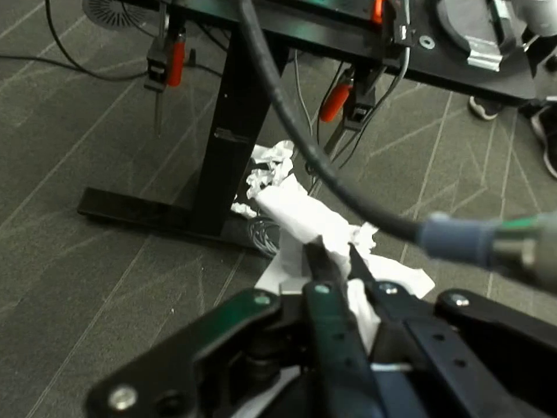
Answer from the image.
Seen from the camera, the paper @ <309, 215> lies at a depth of 16.5 centimeters.
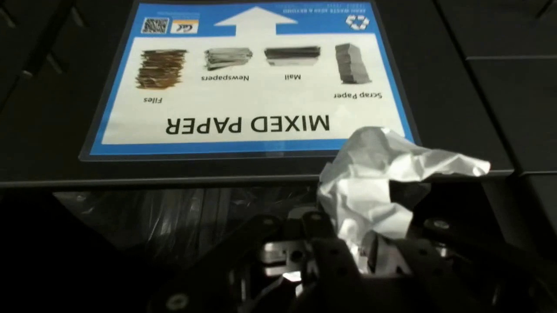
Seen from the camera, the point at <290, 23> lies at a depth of 37.4 centimeters.
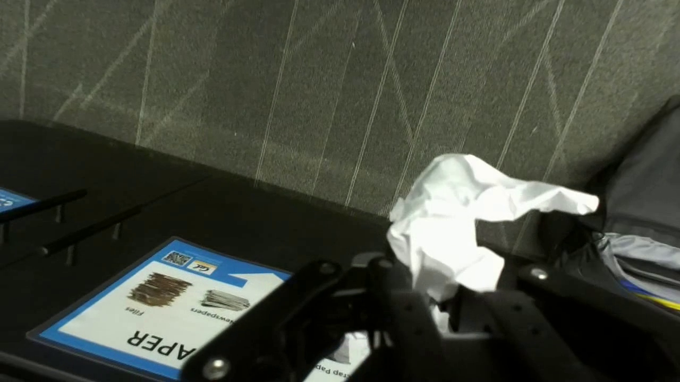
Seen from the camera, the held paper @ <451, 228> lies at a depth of 13.9 centimeters.
